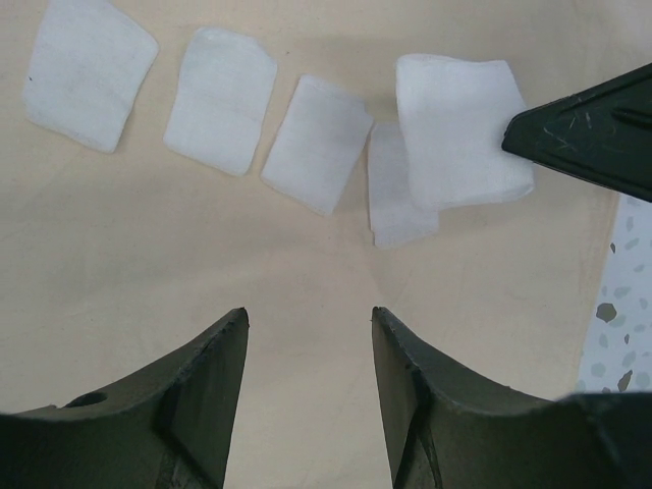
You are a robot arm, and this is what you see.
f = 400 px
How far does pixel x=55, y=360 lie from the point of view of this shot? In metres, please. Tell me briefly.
Seen from the camera, pixel x=55, y=360 lies at a depth of 0.217 m.
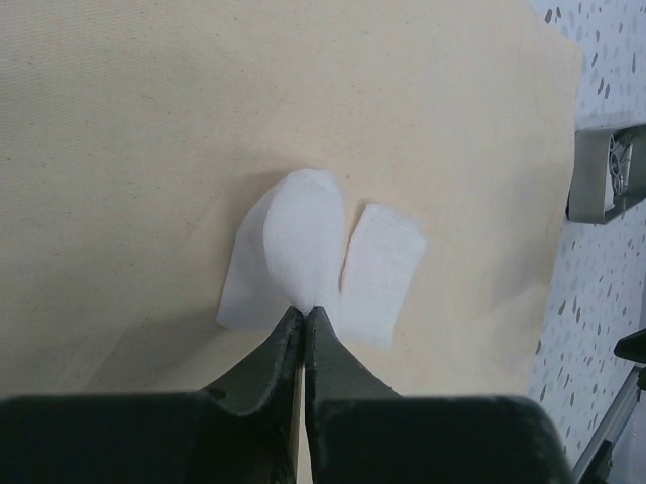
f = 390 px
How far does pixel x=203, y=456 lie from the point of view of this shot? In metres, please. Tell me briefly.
Seen from the camera, pixel x=203, y=456 lies at a depth of 0.034 m.
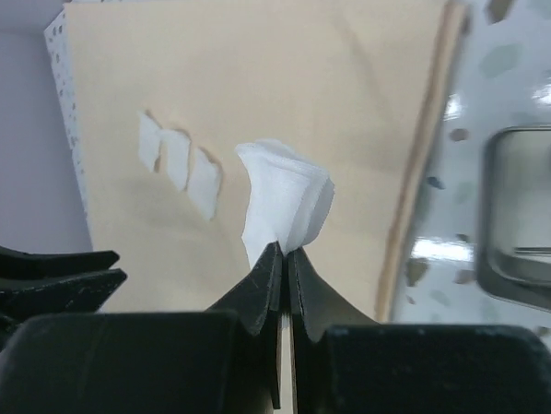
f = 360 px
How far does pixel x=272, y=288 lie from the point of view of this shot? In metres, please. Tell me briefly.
Seen from the camera, pixel x=272, y=288 lies at a depth of 0.097 m.
